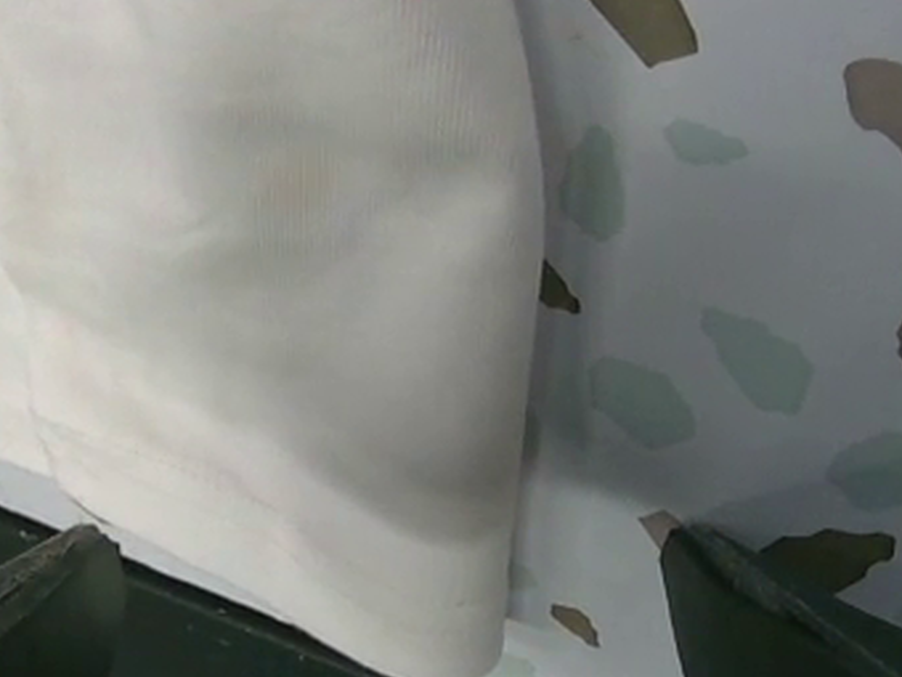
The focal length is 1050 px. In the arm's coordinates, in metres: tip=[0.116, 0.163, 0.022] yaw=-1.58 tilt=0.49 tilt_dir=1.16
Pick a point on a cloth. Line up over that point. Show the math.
Cloth: at (64, 115)
Where the gripper would land: (413, 510)
Error right in the image ≈ -0.052 m
Error up in the image ≈ 0.052 m
Image right, in the arm's axes = (cos(yaw), sin(yaw)) = (cos(-1.58), sin(-1.58)) = (-0.009, -1.000)
Image up, in the arm's axes = (-sin(yaw), cos(yaw)) = (1.000, -0.009)
Move = error right × image right + error up × image up = -0.052 × (-0.009, -1.000) + 0.052 × (1.000, -0.009) = (0.052, 0.052) m
New position = tip + move = (0.116, 0.163) + (0.052, 0.052) = (0.168, 0.215) m
Distance to move = √(0.052² + 0.052²) = 0.074 m
Lined up to begin with (within 0.02 m)? 0.074 ≥ 0.02, so no
